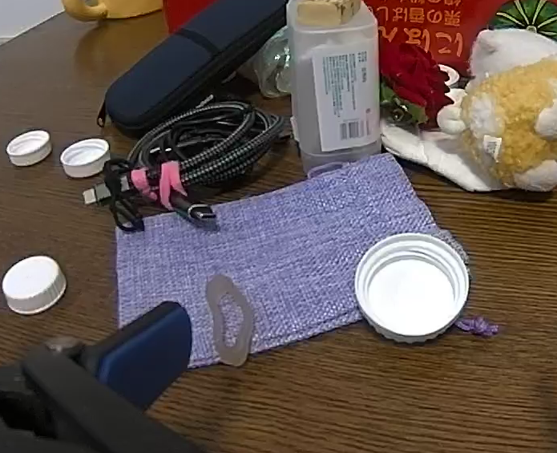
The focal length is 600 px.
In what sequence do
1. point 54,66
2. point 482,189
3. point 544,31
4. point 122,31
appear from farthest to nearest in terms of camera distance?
point 122,31
point 54,66
point 544,31
point 482,189

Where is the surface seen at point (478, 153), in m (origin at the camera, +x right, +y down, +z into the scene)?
(0.095, -0.034, 0.272)

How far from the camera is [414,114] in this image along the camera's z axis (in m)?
0.298

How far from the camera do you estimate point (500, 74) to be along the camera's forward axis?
269 millimetres

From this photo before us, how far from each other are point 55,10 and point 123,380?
3.796 feet

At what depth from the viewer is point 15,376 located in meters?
0.089

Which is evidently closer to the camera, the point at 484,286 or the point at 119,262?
the point at 484,286

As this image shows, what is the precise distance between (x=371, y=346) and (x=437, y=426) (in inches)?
1.69

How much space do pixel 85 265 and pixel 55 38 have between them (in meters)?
0.407

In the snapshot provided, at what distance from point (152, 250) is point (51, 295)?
5.1cm

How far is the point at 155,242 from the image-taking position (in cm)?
27.3

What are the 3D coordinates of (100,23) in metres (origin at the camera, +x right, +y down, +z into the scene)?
(-0.201, -0.214, 0.607)

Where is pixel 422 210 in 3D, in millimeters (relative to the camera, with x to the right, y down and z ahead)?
(65, -7, 265)

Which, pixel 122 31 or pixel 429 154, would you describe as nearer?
pixel 429 154

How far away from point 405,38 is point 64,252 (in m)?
0.270

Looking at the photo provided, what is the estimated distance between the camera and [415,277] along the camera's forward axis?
217 millimetres

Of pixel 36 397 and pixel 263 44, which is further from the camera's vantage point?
pixel 263 44

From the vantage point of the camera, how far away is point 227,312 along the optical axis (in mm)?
229

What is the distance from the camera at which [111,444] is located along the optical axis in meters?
0.068

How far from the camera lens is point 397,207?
0.270m

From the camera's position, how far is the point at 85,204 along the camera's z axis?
12.37 inches

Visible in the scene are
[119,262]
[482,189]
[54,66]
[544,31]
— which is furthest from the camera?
[54,66]

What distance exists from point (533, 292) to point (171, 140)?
201mm
